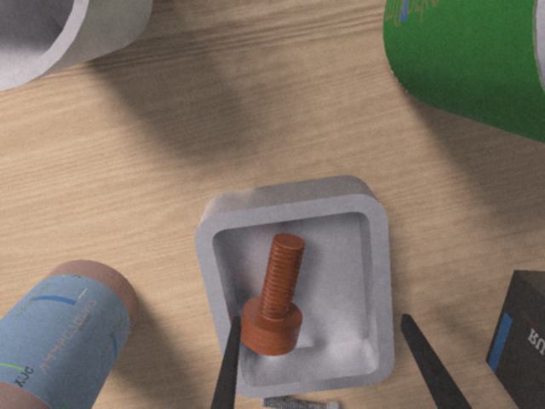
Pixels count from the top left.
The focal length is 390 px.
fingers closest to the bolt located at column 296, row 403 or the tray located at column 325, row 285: The tray
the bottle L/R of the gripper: Left
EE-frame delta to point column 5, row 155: Left: 14.6cm; up: 5.0cm; forward: 6.1cm
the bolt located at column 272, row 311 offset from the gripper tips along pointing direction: 3.3cm
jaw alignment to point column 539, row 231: Right: 12.0cm; up: 1.0cm
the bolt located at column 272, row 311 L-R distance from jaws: Left: 1.8cm
